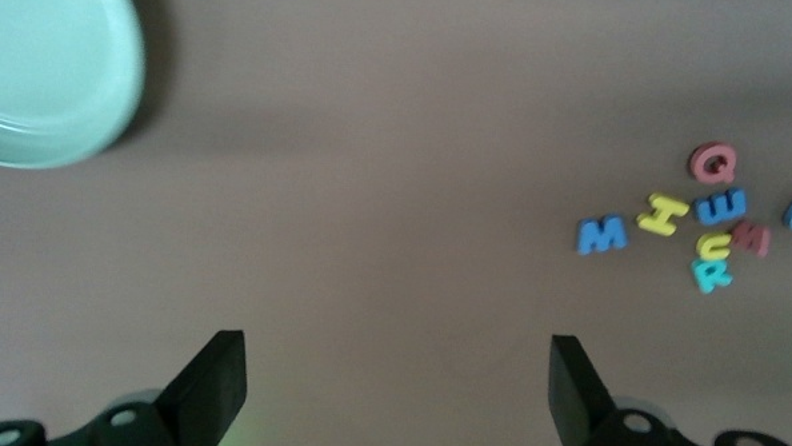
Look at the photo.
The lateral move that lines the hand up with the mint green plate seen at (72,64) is 0.237 m left.
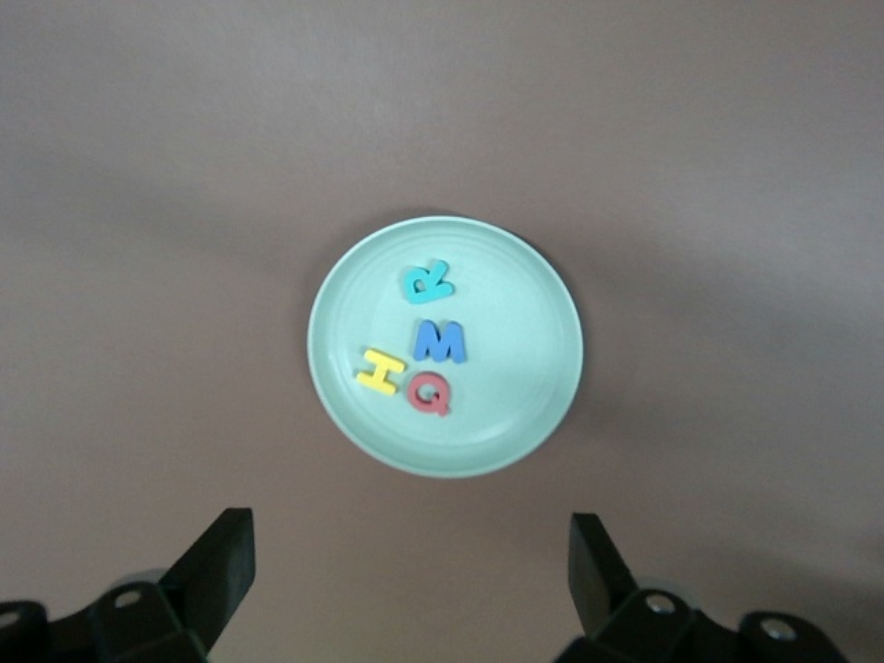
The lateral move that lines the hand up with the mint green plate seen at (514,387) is 0.063 m right.
